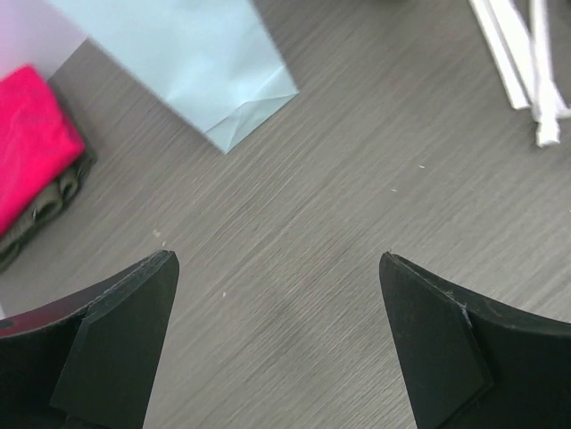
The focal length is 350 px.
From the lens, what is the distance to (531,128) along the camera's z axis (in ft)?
1.023

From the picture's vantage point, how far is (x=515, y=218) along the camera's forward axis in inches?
11.76

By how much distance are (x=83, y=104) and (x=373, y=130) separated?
434 millimetres

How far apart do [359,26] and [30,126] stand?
443 millimetres

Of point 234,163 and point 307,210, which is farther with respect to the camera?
point 234,163

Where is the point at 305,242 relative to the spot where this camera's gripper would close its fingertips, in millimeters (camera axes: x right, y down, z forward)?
(23, 8, 205)

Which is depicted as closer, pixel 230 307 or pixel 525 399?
pixel 525 399

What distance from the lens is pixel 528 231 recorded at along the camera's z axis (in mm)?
293

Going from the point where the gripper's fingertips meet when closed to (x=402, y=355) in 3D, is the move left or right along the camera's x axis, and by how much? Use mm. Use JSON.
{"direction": "right", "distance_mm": 44}

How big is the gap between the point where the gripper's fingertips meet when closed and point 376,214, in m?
0.211

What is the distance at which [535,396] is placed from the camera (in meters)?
0.061

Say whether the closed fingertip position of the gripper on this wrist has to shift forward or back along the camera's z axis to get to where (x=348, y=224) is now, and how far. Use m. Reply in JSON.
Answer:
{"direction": "forward", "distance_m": 0.196}

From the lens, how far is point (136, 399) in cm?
10.6

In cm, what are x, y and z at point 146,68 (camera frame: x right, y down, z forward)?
(-11.2, -11.8, 27.8)

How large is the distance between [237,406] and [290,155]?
261mm

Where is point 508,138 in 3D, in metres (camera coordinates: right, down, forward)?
(0.202, -0.070, 0.316)

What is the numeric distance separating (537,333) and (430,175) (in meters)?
0.291

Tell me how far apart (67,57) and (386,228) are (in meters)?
0.574

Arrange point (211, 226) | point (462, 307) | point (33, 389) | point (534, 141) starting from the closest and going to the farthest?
1. point (33, 389)
2. point (462, 307)
3. point (534, 141)
4. point (211, 226)

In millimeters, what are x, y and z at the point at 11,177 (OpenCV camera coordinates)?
(-358, -51, 451)

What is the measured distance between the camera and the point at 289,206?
0.370 m

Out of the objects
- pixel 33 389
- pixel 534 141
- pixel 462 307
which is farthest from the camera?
pixel 534 141

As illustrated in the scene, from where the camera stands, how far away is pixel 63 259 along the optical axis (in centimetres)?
45.7

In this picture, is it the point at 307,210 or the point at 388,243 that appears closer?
the point at 388,243

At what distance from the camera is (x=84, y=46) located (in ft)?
1.820

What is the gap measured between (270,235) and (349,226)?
0.271 feet

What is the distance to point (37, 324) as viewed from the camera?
7.1 cm
